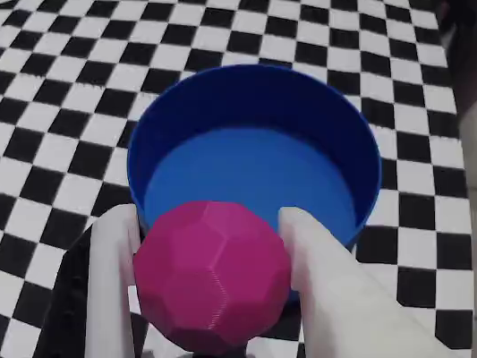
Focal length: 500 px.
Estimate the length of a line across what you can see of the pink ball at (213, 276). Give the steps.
Actual span ≈ 3.5 cm
Endpoints: (134, 276), (289, 276)
Apparent span = 289 − 134 = 155 px
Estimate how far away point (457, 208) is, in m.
0.223
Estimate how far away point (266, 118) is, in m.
0.249
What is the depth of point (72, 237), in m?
0.209
